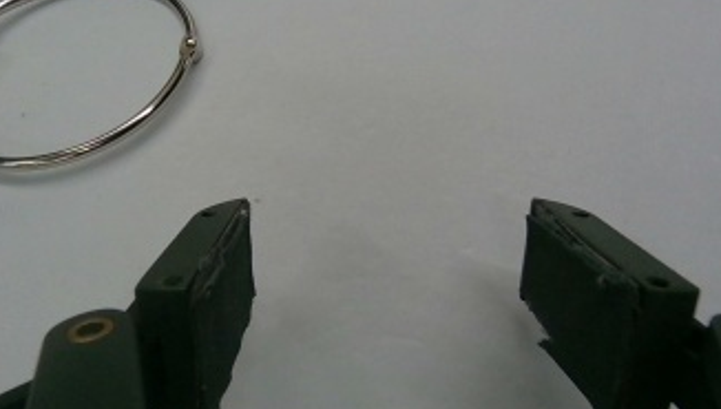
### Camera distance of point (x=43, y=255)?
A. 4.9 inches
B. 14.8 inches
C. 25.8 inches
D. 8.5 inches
A

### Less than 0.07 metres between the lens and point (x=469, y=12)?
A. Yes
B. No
B

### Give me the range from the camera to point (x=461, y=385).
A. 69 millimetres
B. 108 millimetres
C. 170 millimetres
B

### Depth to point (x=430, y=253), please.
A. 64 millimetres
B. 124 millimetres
B

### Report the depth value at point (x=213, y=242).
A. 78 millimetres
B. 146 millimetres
A

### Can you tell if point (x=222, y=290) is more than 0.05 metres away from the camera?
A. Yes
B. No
A

